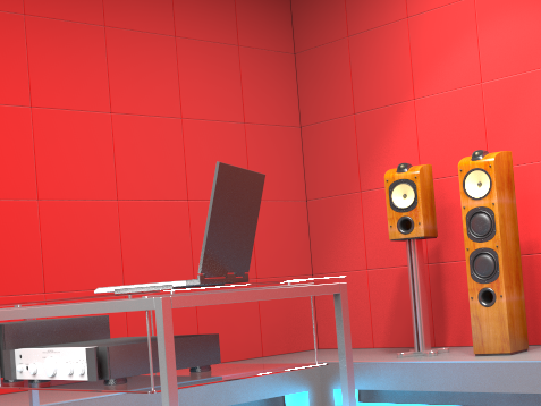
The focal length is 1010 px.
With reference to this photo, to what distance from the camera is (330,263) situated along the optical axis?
6613 millimetres

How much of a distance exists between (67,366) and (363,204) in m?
4.16

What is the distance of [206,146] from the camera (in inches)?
246

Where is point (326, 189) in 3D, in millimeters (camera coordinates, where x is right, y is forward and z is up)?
(368, 6645, 85)

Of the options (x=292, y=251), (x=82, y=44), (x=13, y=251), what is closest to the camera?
(x=13, y=251)

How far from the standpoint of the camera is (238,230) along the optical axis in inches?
99.0

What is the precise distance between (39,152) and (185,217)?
3.31 feet

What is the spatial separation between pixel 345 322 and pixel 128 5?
3995 millimetres

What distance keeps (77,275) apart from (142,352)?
325 centimetres

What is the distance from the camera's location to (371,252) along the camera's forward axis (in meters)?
6.34

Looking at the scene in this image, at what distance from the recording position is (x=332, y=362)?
5.49 m

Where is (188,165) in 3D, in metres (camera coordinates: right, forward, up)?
(-0.49, 6.15, 0.23)

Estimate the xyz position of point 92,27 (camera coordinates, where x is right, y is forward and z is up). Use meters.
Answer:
(-1.00, 5.81, 0.99)

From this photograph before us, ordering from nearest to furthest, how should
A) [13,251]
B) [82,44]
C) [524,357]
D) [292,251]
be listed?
1. [524,357]
2. [13,251]
3. [82,44]
4. [292,251]

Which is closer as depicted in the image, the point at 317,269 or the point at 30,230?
the point at 30,230

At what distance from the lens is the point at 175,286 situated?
7.67 feet

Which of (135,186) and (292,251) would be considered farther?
(292,251)

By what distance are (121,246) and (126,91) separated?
35.7 inches

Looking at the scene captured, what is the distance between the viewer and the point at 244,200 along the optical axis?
2.52 meters

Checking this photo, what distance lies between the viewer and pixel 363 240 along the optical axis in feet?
21.0

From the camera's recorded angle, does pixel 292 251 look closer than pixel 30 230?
No

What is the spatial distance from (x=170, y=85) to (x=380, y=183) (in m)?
1.42

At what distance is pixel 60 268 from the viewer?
5.48m
